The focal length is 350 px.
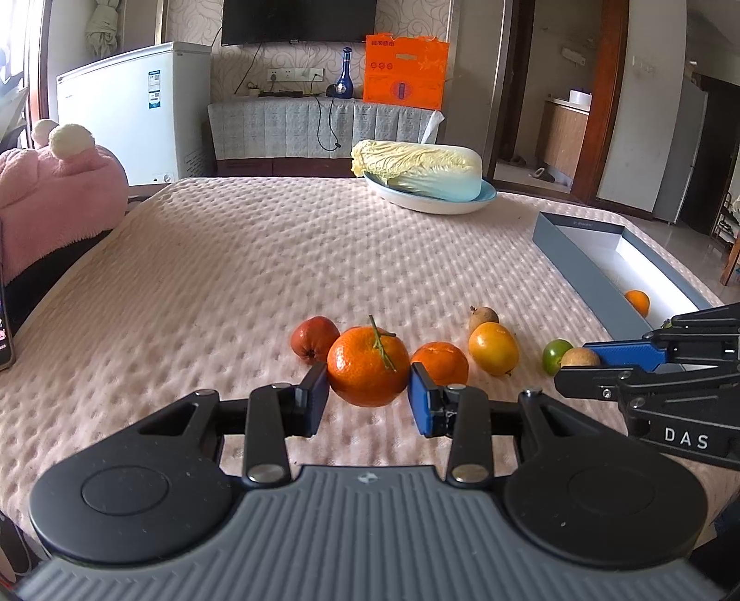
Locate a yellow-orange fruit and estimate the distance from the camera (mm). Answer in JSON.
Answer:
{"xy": [492, 347], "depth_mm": 218}

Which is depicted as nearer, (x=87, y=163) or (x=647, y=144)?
(x=87, y=163)

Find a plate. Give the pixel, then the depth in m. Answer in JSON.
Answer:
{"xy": [430, 203], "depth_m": 0.435}

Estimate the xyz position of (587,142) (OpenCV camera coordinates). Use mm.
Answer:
(1794, -1207, 2227)

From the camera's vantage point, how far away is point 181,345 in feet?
0.735

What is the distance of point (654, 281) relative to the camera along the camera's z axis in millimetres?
354

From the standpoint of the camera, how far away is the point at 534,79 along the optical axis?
2.803 meters

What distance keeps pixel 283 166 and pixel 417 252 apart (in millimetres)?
1598

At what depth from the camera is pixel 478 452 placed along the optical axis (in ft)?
0.215

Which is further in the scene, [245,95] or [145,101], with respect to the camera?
[245,95]

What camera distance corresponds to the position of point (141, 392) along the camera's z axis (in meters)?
0.182

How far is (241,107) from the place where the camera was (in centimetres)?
154.0

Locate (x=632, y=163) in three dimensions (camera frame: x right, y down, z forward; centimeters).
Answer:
(222.2, -106.6, 213.6)

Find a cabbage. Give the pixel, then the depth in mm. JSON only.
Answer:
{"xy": [416, 168], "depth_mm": 467}

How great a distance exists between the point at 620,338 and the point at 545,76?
12.344 feet

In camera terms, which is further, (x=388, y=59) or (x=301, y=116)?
(x=301, y=116)

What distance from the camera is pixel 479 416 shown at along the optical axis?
8.3 centimetres

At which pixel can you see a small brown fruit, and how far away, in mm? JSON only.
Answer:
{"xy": [483, 316], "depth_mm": 250}

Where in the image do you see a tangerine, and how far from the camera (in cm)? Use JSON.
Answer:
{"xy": [439, 363], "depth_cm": 19.7}

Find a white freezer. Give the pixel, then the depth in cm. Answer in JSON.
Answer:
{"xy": [134, 106], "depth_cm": 124.0}

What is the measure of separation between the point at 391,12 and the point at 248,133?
3.793 ft

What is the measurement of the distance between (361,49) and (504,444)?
213.4 centimetres

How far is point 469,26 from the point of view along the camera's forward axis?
1621 millimetres
